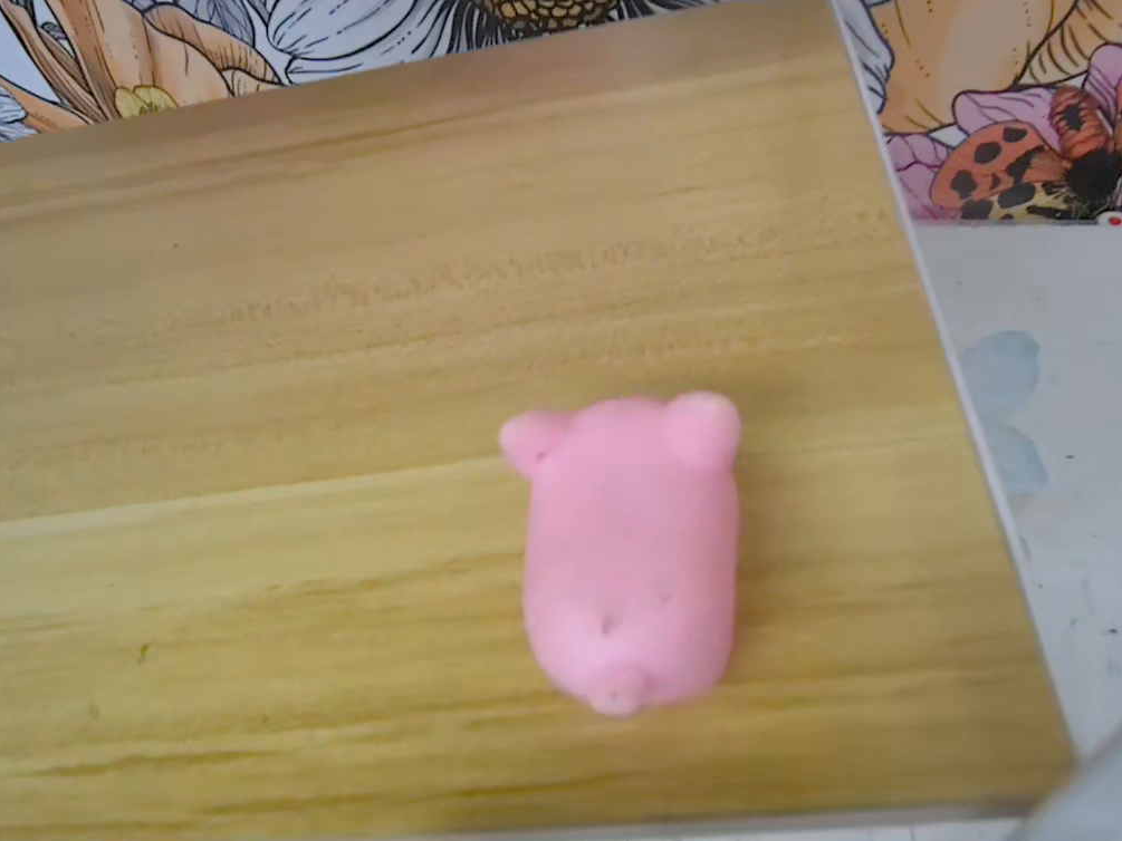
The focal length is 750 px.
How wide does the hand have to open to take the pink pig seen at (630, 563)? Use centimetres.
2.8 centimeters.
